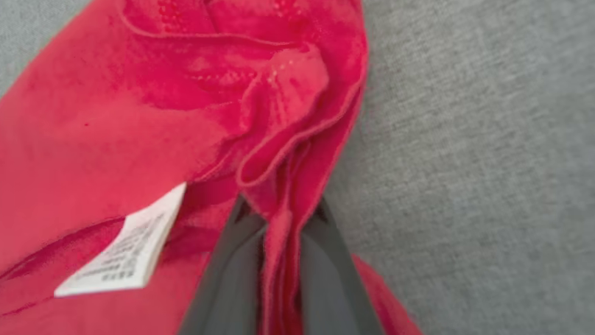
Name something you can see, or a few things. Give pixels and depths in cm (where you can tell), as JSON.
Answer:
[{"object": "bunched red hem", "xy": [303, 95], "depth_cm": 8.9}, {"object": "white label", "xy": [123, 253]}]

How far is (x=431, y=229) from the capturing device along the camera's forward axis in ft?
0.31

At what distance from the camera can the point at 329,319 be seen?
0.06 meters

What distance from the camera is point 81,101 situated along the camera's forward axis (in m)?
0.11

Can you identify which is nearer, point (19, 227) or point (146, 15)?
point (146, 15)

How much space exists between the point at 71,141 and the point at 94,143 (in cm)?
1.1

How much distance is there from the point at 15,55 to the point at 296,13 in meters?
0.16

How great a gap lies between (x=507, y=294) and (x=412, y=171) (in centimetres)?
3.5

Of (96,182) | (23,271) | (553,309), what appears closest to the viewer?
(553,309)

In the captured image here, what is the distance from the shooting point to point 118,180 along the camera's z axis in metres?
0.11

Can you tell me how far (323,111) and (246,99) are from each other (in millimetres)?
21

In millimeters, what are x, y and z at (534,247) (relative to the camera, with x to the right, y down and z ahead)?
(53, 18, 87)

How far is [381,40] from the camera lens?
96mm

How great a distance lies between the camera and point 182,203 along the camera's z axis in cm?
10.9

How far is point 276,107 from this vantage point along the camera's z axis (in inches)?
3.70

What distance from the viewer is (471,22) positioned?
0.291 ft

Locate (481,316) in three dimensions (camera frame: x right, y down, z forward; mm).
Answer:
(43, 35, 92)
